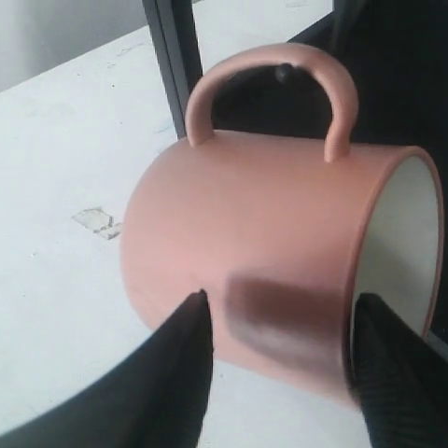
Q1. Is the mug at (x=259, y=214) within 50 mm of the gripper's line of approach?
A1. yes

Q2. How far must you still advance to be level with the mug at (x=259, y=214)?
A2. around 22 mm

